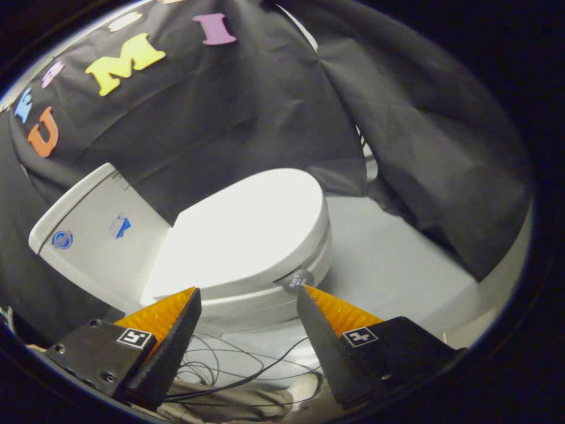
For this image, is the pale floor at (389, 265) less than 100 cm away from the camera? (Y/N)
Y

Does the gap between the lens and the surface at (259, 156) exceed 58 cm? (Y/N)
Y

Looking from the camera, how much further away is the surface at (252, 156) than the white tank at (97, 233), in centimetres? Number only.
70.2

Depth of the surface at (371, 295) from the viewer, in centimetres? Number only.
56.2

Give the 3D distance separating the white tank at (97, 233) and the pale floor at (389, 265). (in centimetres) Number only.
93.5

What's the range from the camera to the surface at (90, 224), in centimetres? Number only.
27.0

